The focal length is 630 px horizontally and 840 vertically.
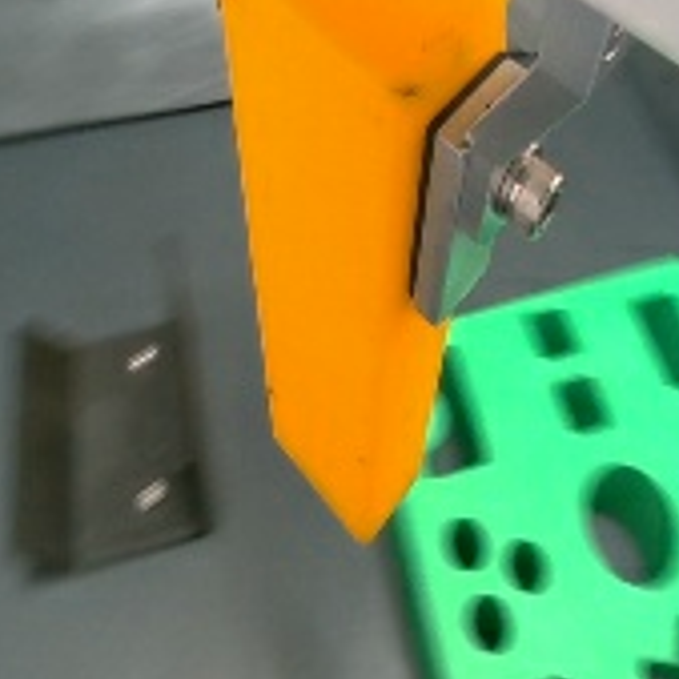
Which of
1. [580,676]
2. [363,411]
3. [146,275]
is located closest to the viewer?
[363,411]

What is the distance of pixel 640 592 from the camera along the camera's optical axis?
0.327 meters

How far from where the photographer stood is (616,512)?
389mm

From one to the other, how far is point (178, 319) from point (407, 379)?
29.7 centimetres

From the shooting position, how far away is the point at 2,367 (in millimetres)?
428

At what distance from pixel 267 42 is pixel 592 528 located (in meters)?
0.342

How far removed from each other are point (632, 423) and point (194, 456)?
267 millimetres

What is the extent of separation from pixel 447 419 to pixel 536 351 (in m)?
0.072

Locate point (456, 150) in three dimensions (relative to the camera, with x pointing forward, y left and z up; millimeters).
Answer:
(108, -20, 25)

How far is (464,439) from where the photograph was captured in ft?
1.306

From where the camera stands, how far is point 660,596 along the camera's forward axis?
0.326 m

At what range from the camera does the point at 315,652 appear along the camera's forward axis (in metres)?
0.358

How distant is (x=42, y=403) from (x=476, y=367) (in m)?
0.269

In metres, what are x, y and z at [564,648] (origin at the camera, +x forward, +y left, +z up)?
(0.315, -0.111, -0.115)

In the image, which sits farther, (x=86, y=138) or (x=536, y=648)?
(x=86, y=138)

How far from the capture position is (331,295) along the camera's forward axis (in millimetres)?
158

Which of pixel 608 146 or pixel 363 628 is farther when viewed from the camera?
pixel 608 146

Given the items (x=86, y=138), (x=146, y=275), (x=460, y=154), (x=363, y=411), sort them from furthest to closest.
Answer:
(x=86, y=138) > (x=146, y=275) > (x=363, y=411) > (x=460, y=154)

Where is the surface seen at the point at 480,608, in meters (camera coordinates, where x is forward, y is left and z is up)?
(0.337, -0.074, -0.107)

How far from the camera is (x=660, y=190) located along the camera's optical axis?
518 millimetres

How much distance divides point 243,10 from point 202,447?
30.8 cm

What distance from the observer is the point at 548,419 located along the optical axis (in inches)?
14.47

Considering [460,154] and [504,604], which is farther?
[504,604]
